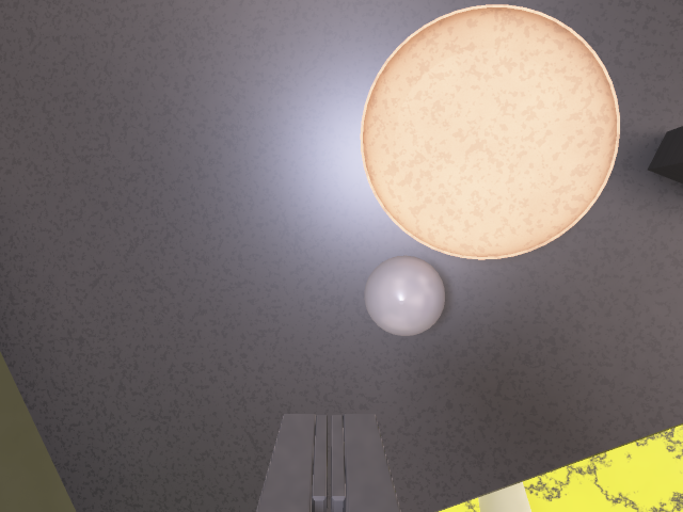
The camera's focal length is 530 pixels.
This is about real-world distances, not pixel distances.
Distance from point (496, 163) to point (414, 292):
92 millimeters
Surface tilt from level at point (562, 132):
0 deg
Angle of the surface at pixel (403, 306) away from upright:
83 deg
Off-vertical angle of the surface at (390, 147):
70 deg
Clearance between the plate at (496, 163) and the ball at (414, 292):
8 millimeters
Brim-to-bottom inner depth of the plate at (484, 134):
15 millimeters
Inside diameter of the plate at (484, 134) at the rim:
134 millimeters
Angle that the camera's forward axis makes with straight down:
12 deg
